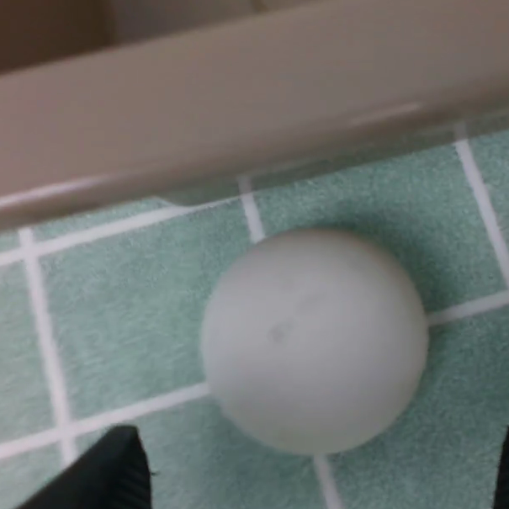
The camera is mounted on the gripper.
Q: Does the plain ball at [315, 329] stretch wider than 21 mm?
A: Yes
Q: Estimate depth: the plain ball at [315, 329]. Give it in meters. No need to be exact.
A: 0.12 m
